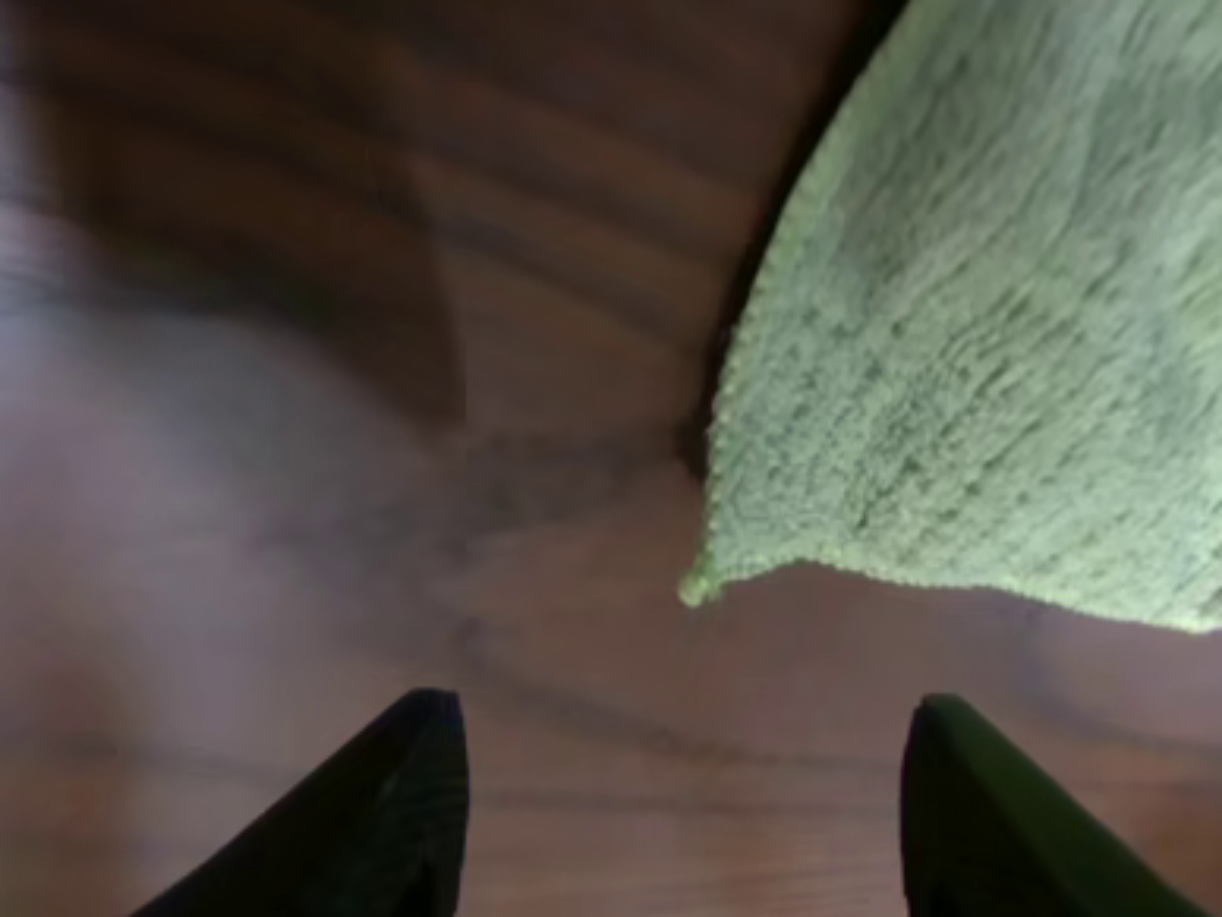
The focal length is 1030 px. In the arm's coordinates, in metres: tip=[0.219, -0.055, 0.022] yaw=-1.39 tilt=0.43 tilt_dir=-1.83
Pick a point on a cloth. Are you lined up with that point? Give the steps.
Cloth: at (1204, 363)
Where the gripper would land: (550, 490)
Gap right in the image ≈ 0.101 m
Gap up in the image ≈ -0.004 m
Image right, in the arm's axes = (cos(yaw), sin(yaw)) = (cos(-1.39), sin(-1.39)) = (0.180, -0.984)
Image up, in the arm's axes = (-sin(yaw), cos(yaw)) = (0.984, 0.180)
Move = gap right × image right + gap up × image up = 0.101 × (0.180, -0.984) + (-0.004) × (0.984, 0.180) = (0.014, -0.100) m
Target = tip + move = (0.219, -0.055) + (0.014, -0.100) = (0.233, -0.155) m
Length of the move = √(0.014² + (-0.100)²) = 0.101 m
Lined up (within 0.02 m)? 0.101 ≥ 0.02, so no
